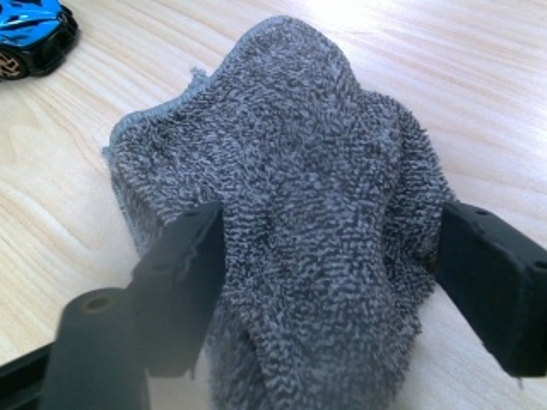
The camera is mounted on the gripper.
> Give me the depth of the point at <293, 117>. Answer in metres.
0.108 metres
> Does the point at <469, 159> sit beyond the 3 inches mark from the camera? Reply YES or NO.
YES
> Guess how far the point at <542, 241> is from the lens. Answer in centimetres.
14.1 centimetres
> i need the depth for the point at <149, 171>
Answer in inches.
4.8 inches
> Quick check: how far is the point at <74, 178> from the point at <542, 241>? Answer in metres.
0.207 metres
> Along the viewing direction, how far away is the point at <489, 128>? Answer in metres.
0.172 metres
